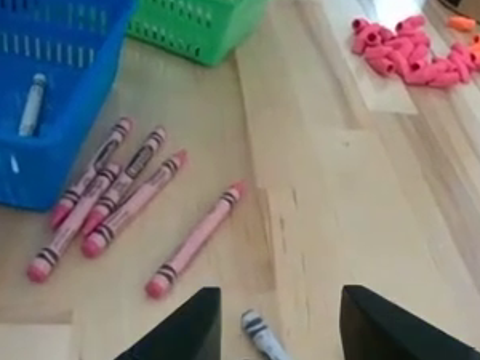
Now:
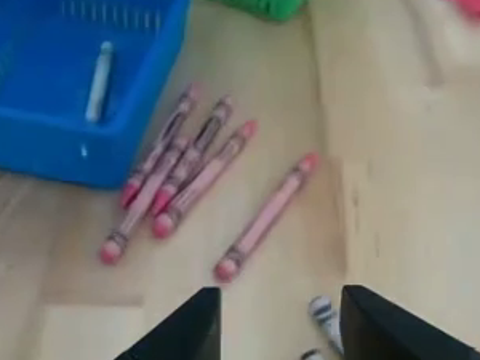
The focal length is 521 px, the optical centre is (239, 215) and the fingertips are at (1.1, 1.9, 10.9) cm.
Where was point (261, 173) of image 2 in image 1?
[190, 201]
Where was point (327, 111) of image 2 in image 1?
[253, 145]
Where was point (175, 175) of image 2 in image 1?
[107, 197]
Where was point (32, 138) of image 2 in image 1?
out of view
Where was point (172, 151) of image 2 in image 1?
[104, 175]
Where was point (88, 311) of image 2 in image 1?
[14, 329]
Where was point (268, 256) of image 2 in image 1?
[199, 274]
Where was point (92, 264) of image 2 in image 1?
[18, 283]
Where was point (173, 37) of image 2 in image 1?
[107, 69]
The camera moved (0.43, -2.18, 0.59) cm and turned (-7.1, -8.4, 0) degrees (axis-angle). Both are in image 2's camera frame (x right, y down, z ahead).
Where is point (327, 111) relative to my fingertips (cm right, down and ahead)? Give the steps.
Same point in image 1: (253, 145)
Lens distortion: small
With the camera's turn undone = (253, 145) rotated by (7.1, 8.4, 0) degrees = (332, 76)
Shift in y = 76 − 111 = -35 px
Pixels from centre = 76 − 215 = -139 px
Depth = (focal length × move down − pixels from centre × move ahead) ÷ shift = (521 × (-2.18) − (-139) × 0.59) ÷ (-35) = (-1135.78 − (-82.01)) ÷ (-35) = -1053.77 ÷ (-35) = 30.1 cm
Right of the camera = (x − centre x) × depth ÷ focal length = (327 − 239) × 30.1 ÷ 521 = 5.1 cm
Down from the camera = (y − centre y) × depth ÷ focal length = (111 − 215) × 30.1 ÷ 521 = -6.0 cm
From the fingertips = (right, down, depth) − fingertips = (5.1, -6.0, 30.1) − (1.1, 1.9, 10.9) = (4.0, -7.9, 19.2) cm
Between the fingers? no
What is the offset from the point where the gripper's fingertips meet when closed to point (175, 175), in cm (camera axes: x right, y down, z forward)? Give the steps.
Same point in image 1: (107, 197)
Lens distortion: small
With the camera's turn undone = (107, 197) rotated by (7.1, 8.4, 0) degrees = (185, 133)
Shift in y = 133 − 175 = -42 px
Pixels from centre = 133 − 215 = -82 px
Depth = (focal length × move down − pixels from centre × move ahead) ÷ shift = (521 × (-2.18) − (-82) × 0.59) ÷ (-42) = (-1135.78 − (-48.38)) ÷ (-42) = -1087.4 ÷ (-42) = 25.9 cm
Right of the camera = (x − centre x) × depth ÷ focal length = (175 − 239) × 25.9 ÷ 521 = -3.2 cm
Down from the camera = (y − centre y) × depth ÷ focal length = (175 − 215) × 25.9 ÷ 521 = -2.0 cm
From the fingertips = (right, down, depth) − fingertips = (-3.2, -2.0, 25.9) − (1.1, 1.9, 10.9) = (-4.3, -3.9, 15.0) cm
Between the fingers? no
